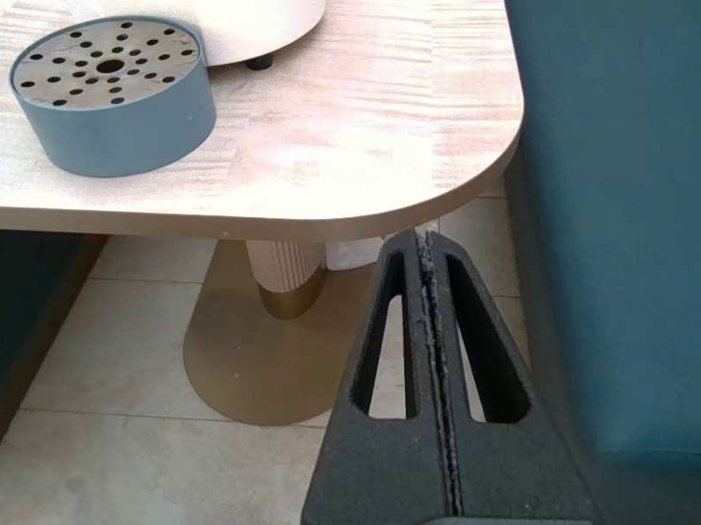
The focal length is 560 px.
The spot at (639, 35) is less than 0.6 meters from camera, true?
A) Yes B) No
B)

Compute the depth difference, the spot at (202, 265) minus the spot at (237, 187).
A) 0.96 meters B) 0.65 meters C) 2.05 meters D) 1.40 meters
A)

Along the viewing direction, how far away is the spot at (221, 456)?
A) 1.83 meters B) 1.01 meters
B)

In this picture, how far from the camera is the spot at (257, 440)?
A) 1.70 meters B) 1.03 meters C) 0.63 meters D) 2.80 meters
B)

